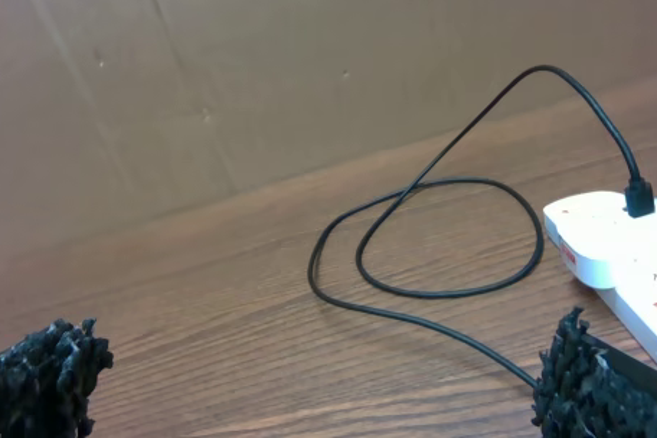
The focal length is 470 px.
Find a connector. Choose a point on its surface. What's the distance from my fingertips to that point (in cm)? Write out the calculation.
Where the fingertips would meet: at (322, 348), depth ≈ 9.5 cm
Connector: at (638, 192), depth ≈ 27.5 cm
Ahead = object depth − fingertip depth = 27.5 − 9.5 = 18.0 cm
Right of the fingertips ≈ 18.7 cm
Down from the fingertips ≈ -2.6 cm
Total distance = √(ahead² + right² + down²) = √(18.0² + 18.7² + (-2.6)²) = 26.1 cm
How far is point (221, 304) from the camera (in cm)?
43.5
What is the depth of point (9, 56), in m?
0.583
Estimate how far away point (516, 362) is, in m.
0.286
